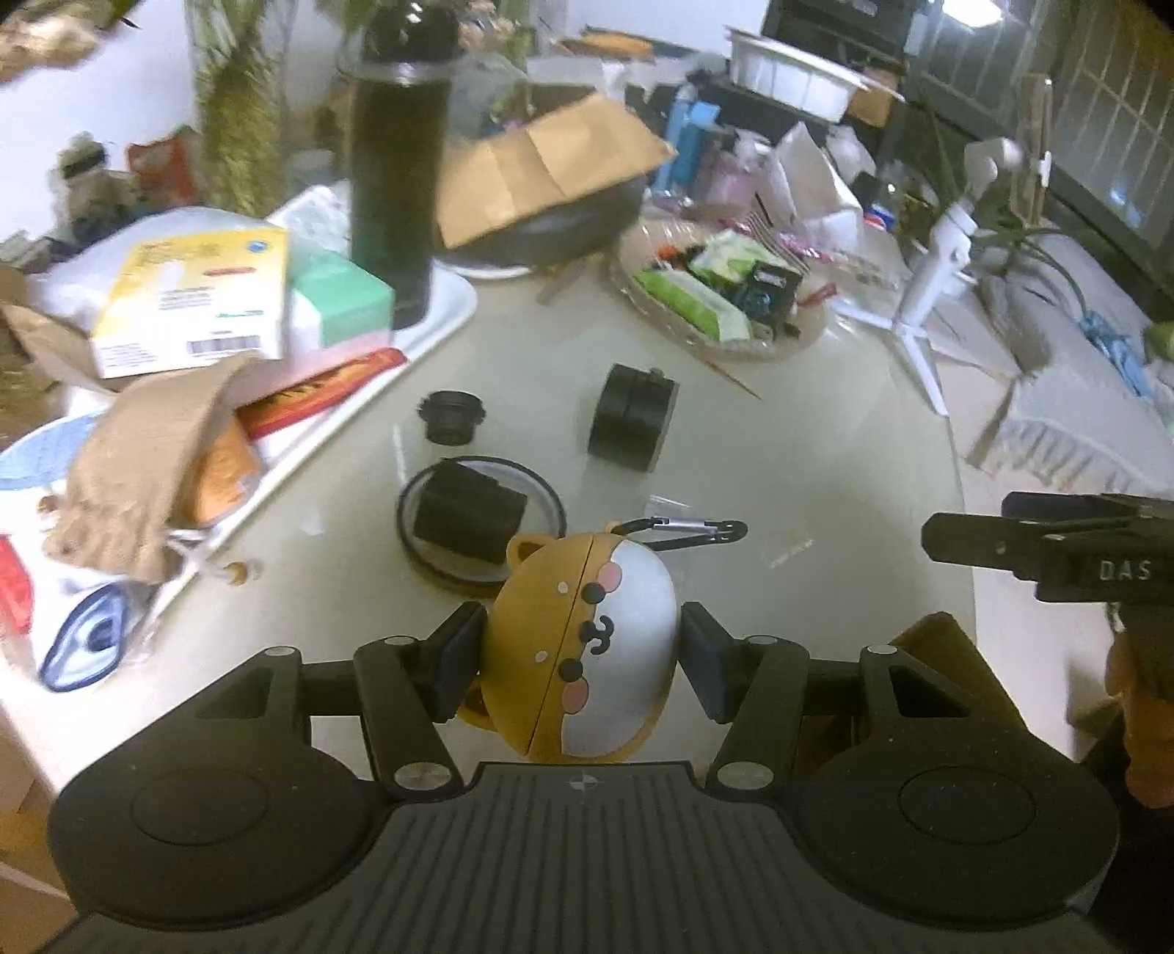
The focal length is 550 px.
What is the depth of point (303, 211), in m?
0.313
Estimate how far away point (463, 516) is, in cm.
24.7
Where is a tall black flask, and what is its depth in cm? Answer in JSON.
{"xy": [395, 177], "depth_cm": 29.7}
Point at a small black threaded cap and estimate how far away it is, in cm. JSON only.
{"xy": [452, 415], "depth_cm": 29.9}
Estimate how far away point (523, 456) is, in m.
0.328
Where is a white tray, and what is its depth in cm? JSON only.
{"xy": [440, 322], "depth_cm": 37.9}
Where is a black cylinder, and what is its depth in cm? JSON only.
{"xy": [632, 419], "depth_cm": 29.6}
